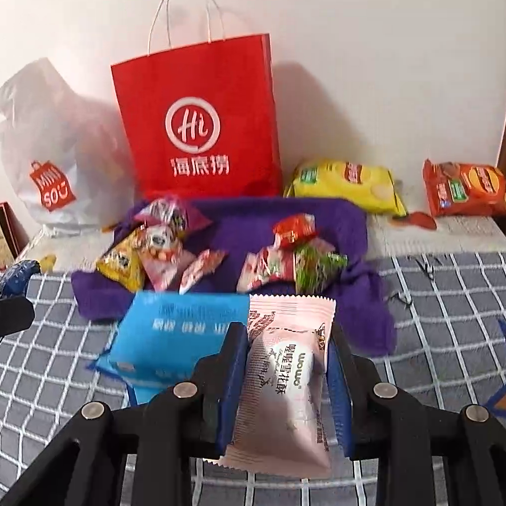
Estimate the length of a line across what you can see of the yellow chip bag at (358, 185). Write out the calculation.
Real size ≈ 16.8 cm
Opposite edges: (293, 174), (397, 193)
Size in the image = sqrt((397 - 293)^2 + (193 - 174)^2) = 106 px
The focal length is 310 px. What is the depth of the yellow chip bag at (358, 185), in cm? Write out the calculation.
Distance from the camera = focal length * real size / size in the image = 310 * 16.8 / 106 = 49.1 cm
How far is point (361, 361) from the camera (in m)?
0.094
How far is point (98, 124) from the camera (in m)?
0.419
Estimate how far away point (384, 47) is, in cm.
41.4
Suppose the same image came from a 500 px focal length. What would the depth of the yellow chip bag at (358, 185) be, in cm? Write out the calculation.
Distance from the camera = focal length * real size / size in the image = 500 * 16.8 / 106 = 79.2 cm
